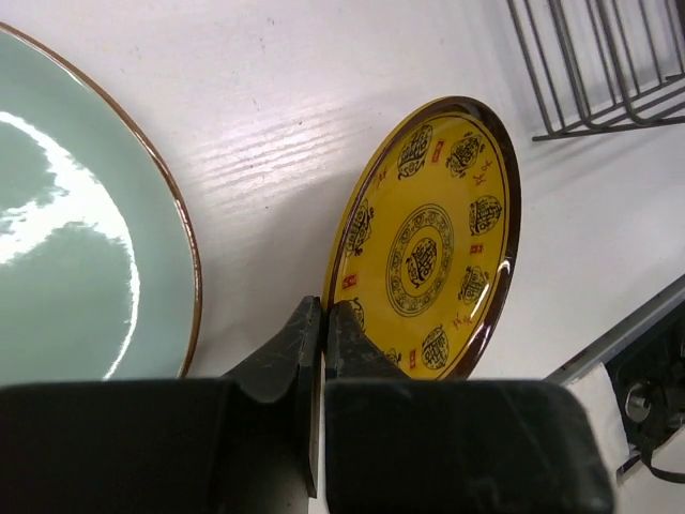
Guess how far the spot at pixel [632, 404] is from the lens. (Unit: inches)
The spot at pixel [632, 404] sits about 12.6 in away.
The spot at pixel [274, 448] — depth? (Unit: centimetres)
Depth: 6.0 cm.
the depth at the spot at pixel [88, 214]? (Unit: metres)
Depth: 0.166 m.
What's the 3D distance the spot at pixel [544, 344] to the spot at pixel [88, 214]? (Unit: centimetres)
That's roughly 27.8 cm.
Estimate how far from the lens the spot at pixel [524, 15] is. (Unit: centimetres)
28.1 cm.
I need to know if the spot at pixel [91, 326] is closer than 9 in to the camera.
yep
